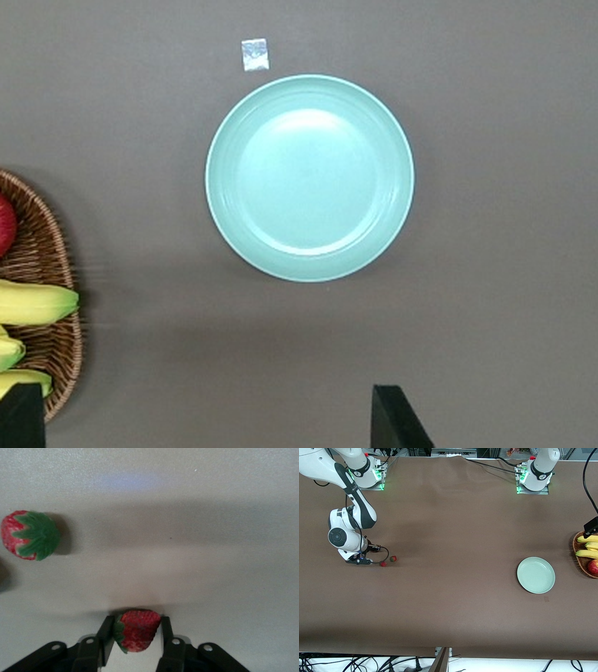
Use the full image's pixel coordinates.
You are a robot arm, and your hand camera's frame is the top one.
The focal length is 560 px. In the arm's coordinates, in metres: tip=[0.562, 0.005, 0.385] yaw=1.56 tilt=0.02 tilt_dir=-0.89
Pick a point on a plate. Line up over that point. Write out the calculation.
Plate: at (310, 176)
Spot straight below the gripper: (241, 210)
Offset right in the picture ≈ 0.068 m
Offset up in the picture ≈ 0.031 m
Picture right, in the arm's axes = (cos(yaw), sin(yaw)) = (cos(1.56), sin(1.56)) = (0.011, 1.000)
Picture up, in the arm's axes = (-sin(yaw), cos(yaw)) = (-1.000, 0.011)
Move = offset right × picture right + offset up × picture up = 0.068 × (0.011, 1.000) + 0.031 × (-1.000, 0.011) = (-0.030, 0.068) m
Target = tip + move = (0.562, 0.005) + (-0.030, 0.068) = (0.532, 0.073) m
Distance to move = √((-0.030)² + 0.068²) = 0.074 m
Lined up to begin with (within 0.02 m)? 0.074 ≥ 0.02, so no
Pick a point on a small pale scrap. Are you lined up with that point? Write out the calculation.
Small pale scrap: at (255, 53)
Spot straight below the gripper: (241, 210)
Offset right in the picture ≈ 0.016 m
Offset up in the picture ≈ 0.151 m
Picture right, in the arm's axes = (cos(yaw), sin(yaw)) = (cos(1.56), sin(1.56)) = (0.011, 1.000)
Picture up, in the arm's axes = (-sin(yaw), cos(yaw)) = (-1.000, 0.011)
Move = offset right × picture right + offset up × picture up = 0.016 × (0.011, 1.000) + 0.151 × (-1.000, 0.011) = (-0.151, 0.018) m
Target = tip + move = (0.562, 0.005) + (-0.151, 0.018) = (0.411, 0.023) m
Distance to move = √((-0.151)² + 0.018²) = 0.152 m
Lined up (within 0.02 m)? 0.152 ≥ 0.02, so no
